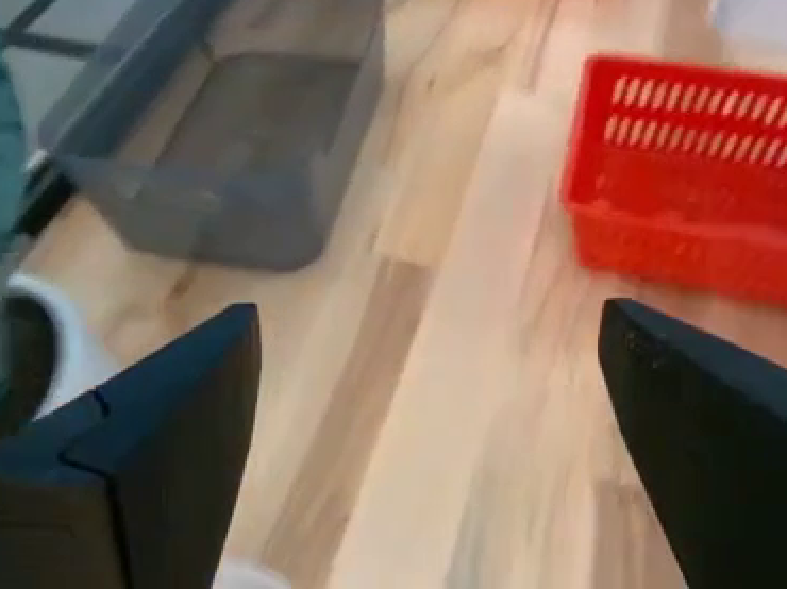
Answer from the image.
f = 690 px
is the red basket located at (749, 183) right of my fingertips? Yes
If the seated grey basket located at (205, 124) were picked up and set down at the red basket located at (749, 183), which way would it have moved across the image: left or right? Right
